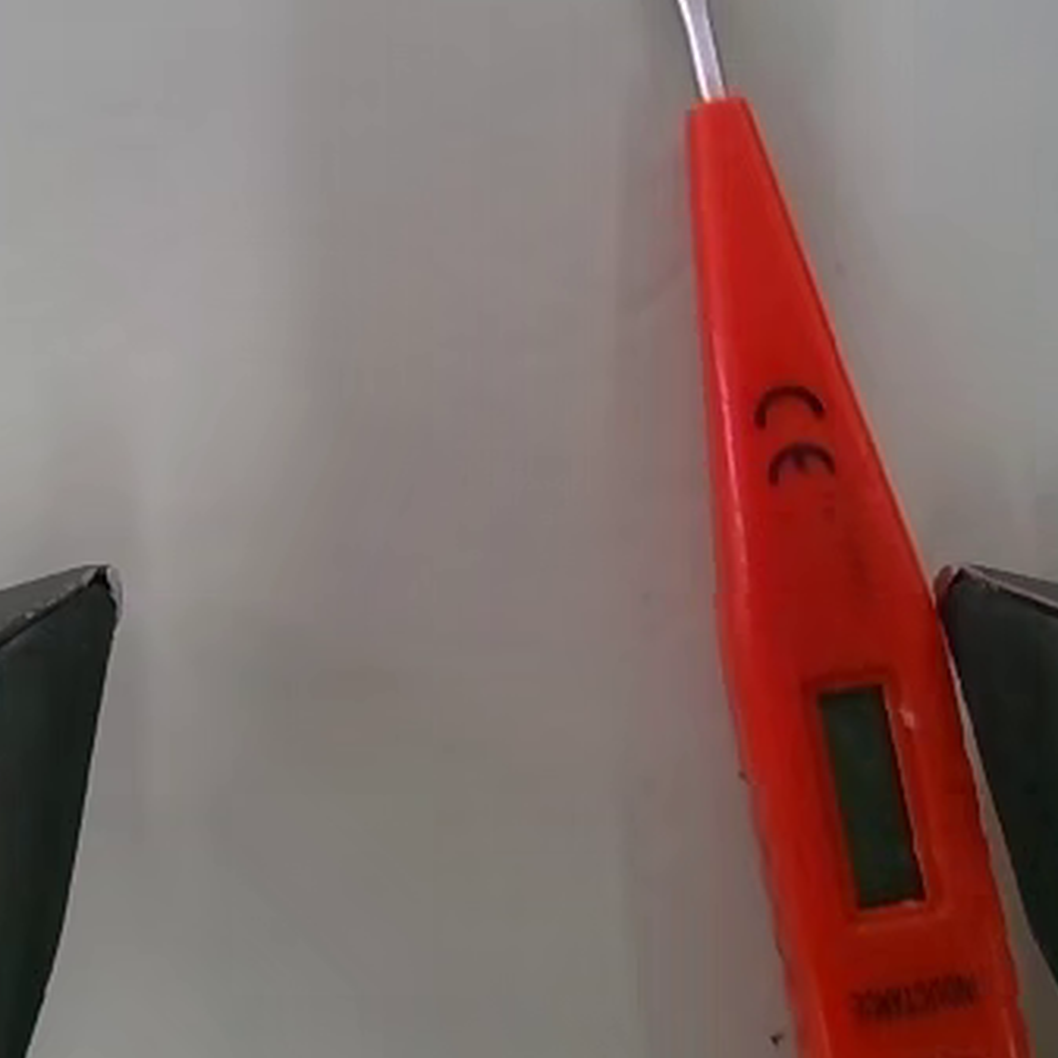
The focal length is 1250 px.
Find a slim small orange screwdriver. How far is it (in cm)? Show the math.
Position in the image: (905, 996)
Endpoints: (721, 602), (918, 563)
Apparent size = √((918 − 721)² + (602 − 563)²) = 201 px
True size ≈ 1.6 cm
Distance from the camera = focal length × true size ÷ apparent size = 1250 × 1.6 ÷ 201 = 10.0 cm
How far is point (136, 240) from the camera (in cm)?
11.2
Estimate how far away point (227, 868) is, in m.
0.105
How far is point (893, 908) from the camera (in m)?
0.095
